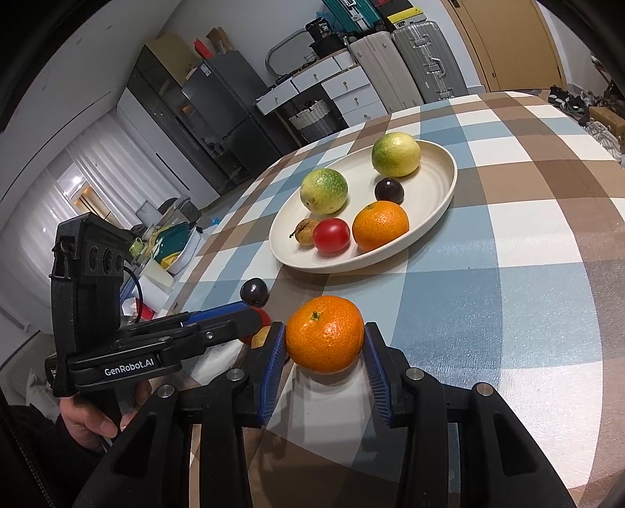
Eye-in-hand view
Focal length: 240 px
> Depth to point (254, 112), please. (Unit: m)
1.814 m
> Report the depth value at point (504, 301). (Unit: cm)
10.7 cm
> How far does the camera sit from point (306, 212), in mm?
286 mm
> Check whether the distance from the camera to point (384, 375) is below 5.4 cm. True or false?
false
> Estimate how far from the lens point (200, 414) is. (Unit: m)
0.063 m
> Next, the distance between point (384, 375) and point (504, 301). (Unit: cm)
8.8 cm
